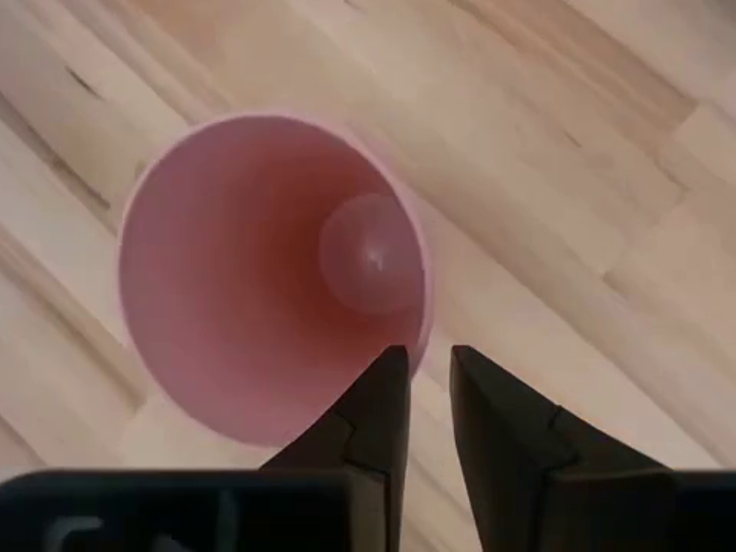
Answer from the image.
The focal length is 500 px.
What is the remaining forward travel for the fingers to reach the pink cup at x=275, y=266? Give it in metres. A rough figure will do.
Approximately 0.08 m
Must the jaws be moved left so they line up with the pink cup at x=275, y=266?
Yes
